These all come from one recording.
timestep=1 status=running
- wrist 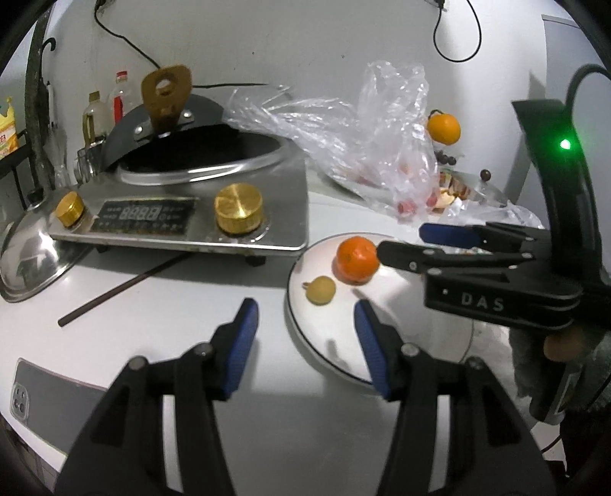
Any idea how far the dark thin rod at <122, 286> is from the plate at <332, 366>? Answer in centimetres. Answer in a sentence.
The distance of the dark thin rod at <122, 286> from the plate at <332, 366> is about 22.5cm.
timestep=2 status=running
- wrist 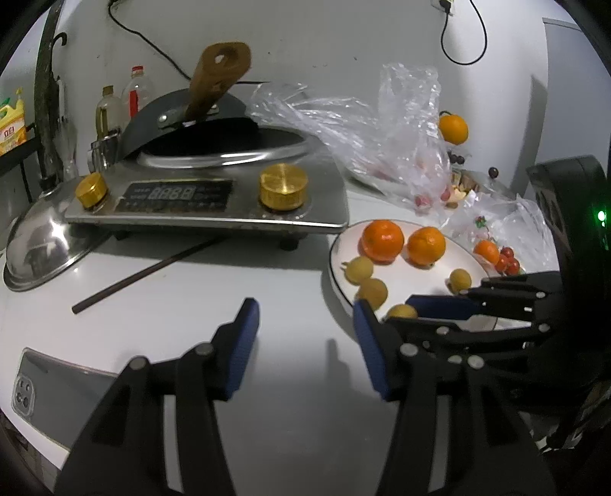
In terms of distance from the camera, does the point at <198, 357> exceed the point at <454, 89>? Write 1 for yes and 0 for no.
0
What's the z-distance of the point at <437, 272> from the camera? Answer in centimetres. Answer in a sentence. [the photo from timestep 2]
Along the camera's viewing axis, the point at <437, 272> is 23.2cm out.
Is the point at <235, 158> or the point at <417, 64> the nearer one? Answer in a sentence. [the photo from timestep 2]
Of the point at <235, 158> and the point at <417, 64>, the shallower in depth is the point at <235, 158>.
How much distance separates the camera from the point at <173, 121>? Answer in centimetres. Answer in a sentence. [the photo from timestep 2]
The z-distance from the camera to the point at <173, 121> is 26.0cm.
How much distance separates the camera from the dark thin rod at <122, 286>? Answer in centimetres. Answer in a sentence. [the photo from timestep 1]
The range from the camera to the dark thin rod at <122, 286> is 19.5cm.
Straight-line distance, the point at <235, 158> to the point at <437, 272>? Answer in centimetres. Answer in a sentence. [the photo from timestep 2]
The direct distance between the point at <235, 158> and the point at <437, 272> works out to 25.7cm.
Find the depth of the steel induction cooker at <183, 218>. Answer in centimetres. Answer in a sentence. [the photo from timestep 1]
The distance between the lens and the steel induction cooker at <183, 218> is 18.7cm.
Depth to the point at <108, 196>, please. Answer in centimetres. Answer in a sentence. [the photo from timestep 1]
The estimated depth of the point at <108, 196> from the camera is 19.6cm.
